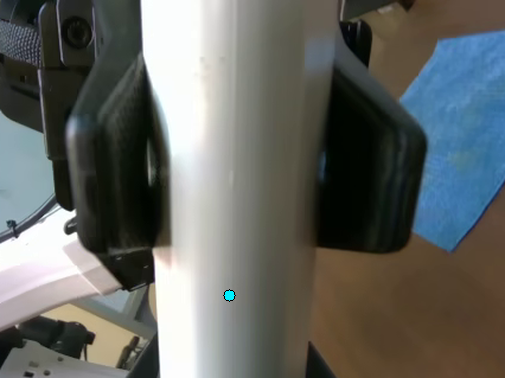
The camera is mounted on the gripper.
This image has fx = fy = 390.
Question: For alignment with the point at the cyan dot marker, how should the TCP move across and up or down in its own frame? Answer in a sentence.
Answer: Move 0.0 inches right and 1.4 inches up to align with the point at the cyan dot marker.

